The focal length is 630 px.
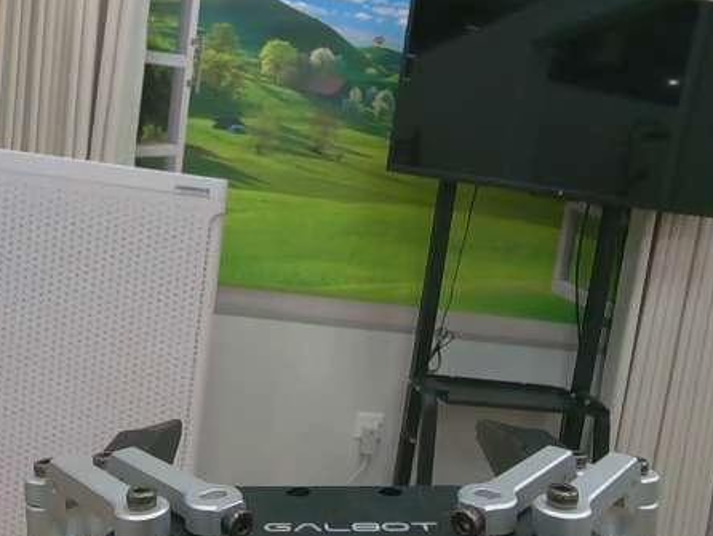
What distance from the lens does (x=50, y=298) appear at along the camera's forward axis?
4.102 ft

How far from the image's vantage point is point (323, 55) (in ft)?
6.033

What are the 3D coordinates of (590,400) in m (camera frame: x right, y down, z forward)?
(0.684, 0.392, 1.907)

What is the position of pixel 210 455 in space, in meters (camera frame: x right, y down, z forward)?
(-0.447, 0.572, 1.873)

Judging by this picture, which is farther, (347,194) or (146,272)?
(347,194)

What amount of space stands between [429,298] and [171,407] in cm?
80.8

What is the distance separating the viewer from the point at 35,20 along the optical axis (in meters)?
1.536

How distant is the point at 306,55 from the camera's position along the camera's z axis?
1829 millimetres

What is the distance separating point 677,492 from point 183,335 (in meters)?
1.625

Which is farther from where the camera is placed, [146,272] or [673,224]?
[673,224]

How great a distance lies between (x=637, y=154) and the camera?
1.783 m

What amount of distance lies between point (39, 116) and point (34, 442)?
32.45 inches

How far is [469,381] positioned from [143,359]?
39.90 inches

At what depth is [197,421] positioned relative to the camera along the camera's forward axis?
133.1cm

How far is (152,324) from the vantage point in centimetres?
129.9

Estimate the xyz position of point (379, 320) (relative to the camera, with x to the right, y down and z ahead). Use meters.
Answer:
(0.067, 0.163, 1.946)

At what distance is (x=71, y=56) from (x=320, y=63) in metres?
0.684

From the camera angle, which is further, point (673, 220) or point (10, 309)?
point (673, 220)

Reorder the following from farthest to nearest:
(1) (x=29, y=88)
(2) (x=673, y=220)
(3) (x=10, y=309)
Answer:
(2) (x=673, y=220), (1) (x=29, y=88), (3) (x=10, y=309)

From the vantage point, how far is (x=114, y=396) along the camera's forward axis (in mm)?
1295

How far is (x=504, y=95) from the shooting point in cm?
167.6

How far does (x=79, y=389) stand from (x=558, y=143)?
4.392ft

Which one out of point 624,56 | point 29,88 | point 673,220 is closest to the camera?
point 29,88
